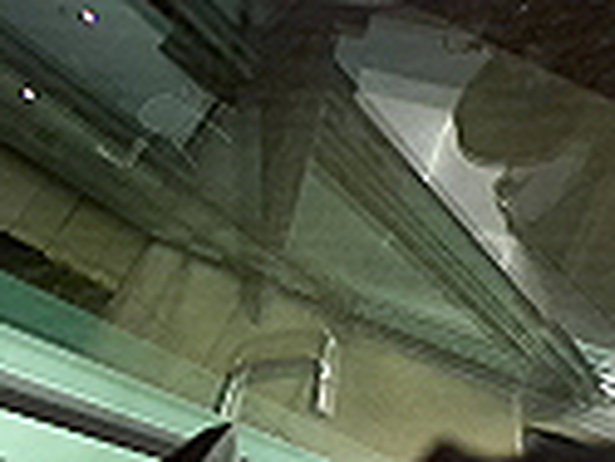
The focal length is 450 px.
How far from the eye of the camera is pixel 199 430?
25.53 inches

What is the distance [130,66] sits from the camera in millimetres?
222

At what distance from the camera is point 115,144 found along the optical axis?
260mm

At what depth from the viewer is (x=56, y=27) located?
205 millimetres

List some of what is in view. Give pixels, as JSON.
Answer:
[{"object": "bent metal door handle", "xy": [327, 375]}]

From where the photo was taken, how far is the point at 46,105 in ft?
0.774

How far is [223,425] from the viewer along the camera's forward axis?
126 millimetres

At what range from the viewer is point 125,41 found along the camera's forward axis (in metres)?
0.211

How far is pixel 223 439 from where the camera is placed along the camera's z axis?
0.119 metres
